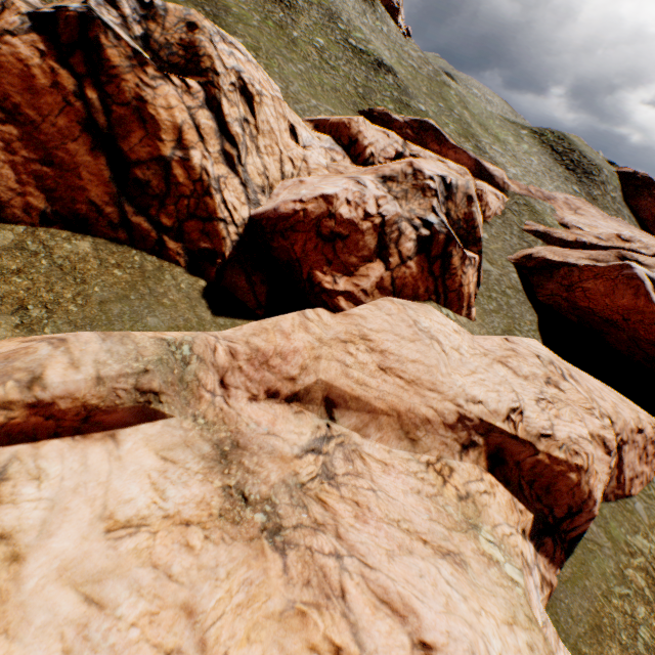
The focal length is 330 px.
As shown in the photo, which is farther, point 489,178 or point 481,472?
point 489,178

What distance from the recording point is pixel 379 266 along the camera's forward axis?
53.2 feet

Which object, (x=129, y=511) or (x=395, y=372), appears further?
(x=395, y=372)

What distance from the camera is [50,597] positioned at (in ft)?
20.4

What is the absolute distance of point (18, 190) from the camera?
1252cm

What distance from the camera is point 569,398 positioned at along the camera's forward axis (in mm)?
15430

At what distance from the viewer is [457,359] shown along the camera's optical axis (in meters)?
15.1

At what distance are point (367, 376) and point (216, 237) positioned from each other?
9.02 metres

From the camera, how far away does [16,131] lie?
40.7 feet

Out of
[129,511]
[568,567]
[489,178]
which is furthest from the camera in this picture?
[489,178]

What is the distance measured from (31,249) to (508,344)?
21.5 m

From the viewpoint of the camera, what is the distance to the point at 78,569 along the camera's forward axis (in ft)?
21.8

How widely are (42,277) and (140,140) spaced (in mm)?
6679

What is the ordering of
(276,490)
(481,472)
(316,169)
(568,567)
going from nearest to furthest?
(276,490), (481,472), (568,567), (316,169)

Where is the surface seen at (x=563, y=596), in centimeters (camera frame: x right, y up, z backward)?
(887, -1010, -1231)

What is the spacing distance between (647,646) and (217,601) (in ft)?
56.6

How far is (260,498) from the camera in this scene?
341 inches

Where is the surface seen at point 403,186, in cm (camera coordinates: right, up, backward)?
(419, 774, -1802)

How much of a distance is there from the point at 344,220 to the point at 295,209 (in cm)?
246

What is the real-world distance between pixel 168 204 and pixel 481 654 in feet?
55.3

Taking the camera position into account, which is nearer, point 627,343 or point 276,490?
point 276,490

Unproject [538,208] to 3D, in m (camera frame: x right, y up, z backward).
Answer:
(23.65, 13.35, -36.66)

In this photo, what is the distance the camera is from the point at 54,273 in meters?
12.0
